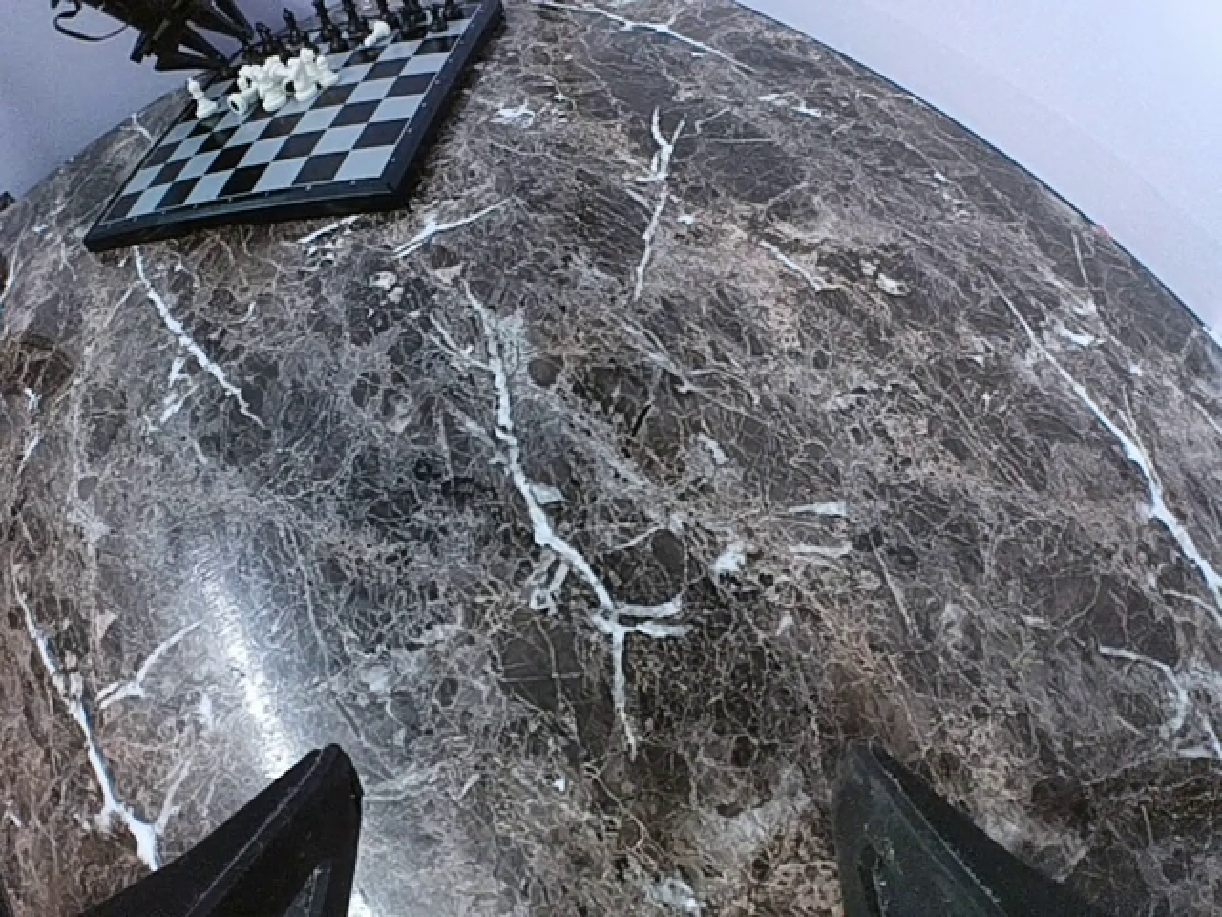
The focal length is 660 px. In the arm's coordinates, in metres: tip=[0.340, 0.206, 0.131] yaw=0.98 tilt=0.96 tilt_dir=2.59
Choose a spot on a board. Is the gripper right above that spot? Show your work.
Board: at (337, 153)
Where the gripper would land: (621, 795)
Error right in the image ≈ -0.170 m
Error up in the image ≈ 0.348 m
Image right, in the arm's axes = (cos(yaw), sin(yaw)) = (cos(0.98), sin(0.98)) = (0.557, 0.830)
Image up, in the arm's axes = (-sin(yaw), cos(yaw)) = (-0.830, 0.557)
Move = error right × image right + error up × image up = -0.170 × (0.557, 0.830) + 0.348 × (-0.830, 0.557) = (-0.384, 0.053) m
Goal = tip + move = (0.340, 0.206) + (-0.384, 0.053) = (-0.044, 0.259) m
Distance to move = √((-0.384)² + 0.053²) = 0.388 m
Lined up (within 0.02 m)? 0.388 ≥ 0.02, so no
